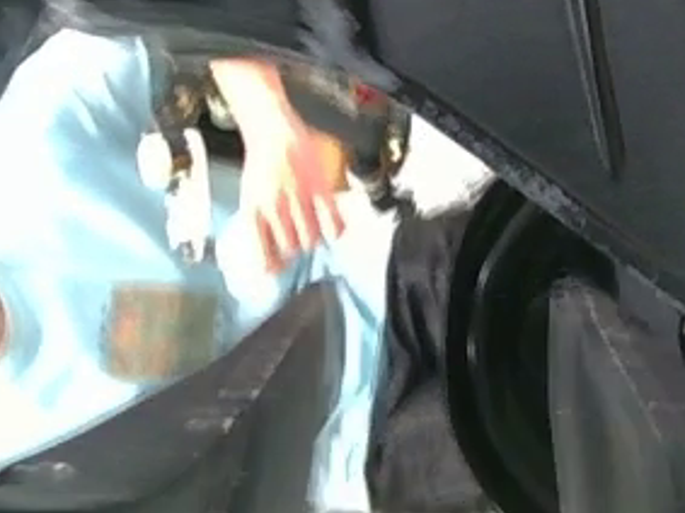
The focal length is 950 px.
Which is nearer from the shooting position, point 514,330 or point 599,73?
point 599,73

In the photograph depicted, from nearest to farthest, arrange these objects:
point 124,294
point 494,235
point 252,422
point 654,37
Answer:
point 252,422 → point 654,37 → point 494,235 → point 124,294

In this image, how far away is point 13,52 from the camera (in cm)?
20.3

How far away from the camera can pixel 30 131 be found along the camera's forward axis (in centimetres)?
102.5

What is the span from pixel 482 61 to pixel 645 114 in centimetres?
2.6

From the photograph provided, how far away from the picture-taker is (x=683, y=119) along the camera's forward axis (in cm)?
14.0

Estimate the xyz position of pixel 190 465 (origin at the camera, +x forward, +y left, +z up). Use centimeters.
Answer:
(7.8, 1.2, -1.6)

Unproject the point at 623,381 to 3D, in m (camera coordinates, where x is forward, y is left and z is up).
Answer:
(0.098, -0.030, -0.013)

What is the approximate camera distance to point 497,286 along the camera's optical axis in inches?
6.64

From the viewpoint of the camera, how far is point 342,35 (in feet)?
0.457

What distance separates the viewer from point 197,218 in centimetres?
104.4

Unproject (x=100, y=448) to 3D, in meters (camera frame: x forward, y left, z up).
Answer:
(0.085, 0.020, -0.016)

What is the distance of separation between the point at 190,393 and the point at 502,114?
2.70 inches

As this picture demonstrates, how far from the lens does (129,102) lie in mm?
1046

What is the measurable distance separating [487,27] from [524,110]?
1.4cm

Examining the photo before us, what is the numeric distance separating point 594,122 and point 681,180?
17 mm

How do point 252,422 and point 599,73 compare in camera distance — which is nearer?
point 252,422

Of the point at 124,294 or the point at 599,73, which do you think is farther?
the point at 124,294

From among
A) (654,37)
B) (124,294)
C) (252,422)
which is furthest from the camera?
(124,294)

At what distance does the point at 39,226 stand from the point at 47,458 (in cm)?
97.4

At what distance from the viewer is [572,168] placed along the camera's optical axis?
0.145 metres

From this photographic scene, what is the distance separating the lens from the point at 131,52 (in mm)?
1046

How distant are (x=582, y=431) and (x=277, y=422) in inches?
1.80
